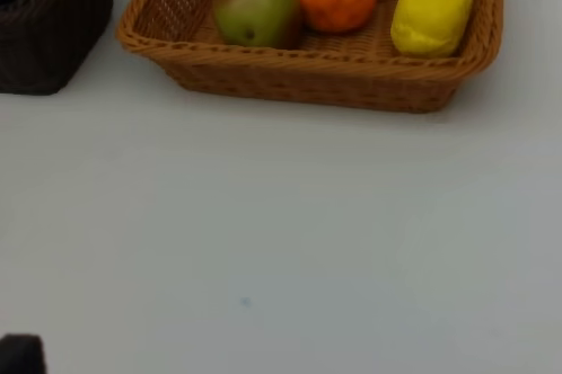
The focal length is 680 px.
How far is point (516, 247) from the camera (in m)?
0.453
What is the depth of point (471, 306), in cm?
42.6
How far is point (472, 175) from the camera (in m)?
0.500
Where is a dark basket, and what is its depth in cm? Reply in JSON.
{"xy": [18, 42], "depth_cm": 53.2}
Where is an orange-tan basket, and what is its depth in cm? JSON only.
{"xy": [312, 78], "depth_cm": 52.3}
